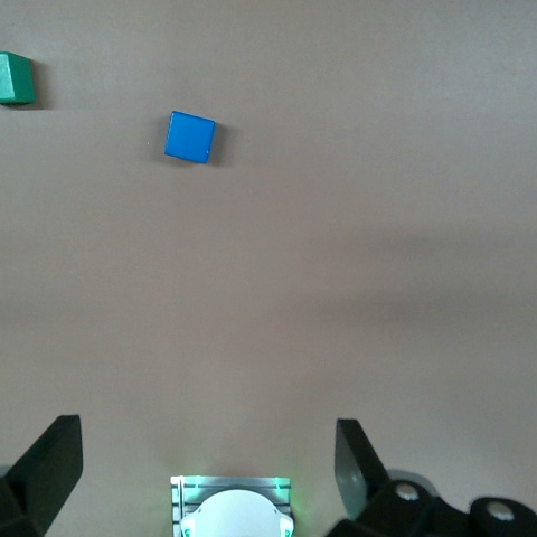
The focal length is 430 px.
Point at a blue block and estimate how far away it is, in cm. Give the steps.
Location: (190, 133)
Edges: (168, 133), (212, 141)
Span in pixels = sqrt((212 - 168)^2 + (141 - 133)^2) = 45 px
True span ≈ 5.1 cm
Depth = focal length * true span / span in pixels = 430 * 5.1 / 45 = 48.7 cm
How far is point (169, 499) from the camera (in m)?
0.706
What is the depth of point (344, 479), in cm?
13.5
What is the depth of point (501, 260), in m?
0.587
